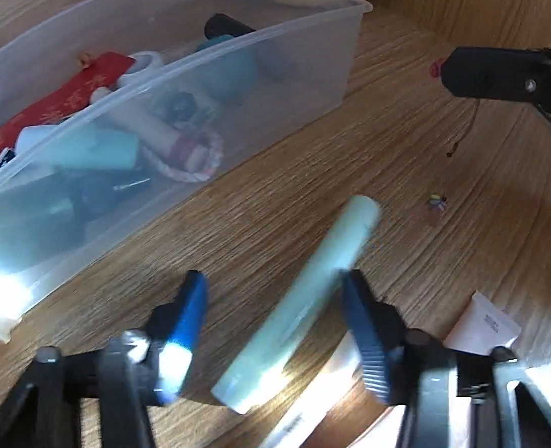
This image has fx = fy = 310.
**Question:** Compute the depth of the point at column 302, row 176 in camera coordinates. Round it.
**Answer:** The depth is 0.16 m.

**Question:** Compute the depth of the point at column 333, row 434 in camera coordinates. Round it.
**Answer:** The depth is 0.10 m.

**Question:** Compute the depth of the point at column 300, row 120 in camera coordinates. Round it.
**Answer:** The depth is 0.18 m.

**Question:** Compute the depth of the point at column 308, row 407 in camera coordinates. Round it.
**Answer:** The depth is 0.11 m.

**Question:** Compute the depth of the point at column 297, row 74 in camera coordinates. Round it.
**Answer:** The depth is 0.14 m.

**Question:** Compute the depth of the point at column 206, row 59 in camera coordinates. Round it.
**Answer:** The depth is 0.10 m.

